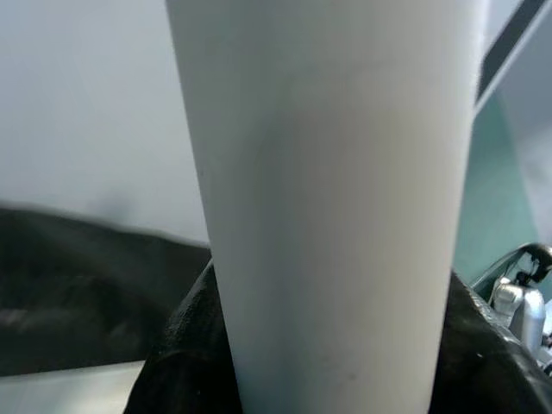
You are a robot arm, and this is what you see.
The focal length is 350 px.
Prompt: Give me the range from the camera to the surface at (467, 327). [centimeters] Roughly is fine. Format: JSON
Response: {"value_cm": 6}

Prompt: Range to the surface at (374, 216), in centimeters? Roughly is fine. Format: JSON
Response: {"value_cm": 5}

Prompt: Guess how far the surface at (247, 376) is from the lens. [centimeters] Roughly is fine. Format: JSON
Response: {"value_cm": 6}

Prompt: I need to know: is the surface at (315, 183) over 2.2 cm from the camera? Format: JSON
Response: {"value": true}

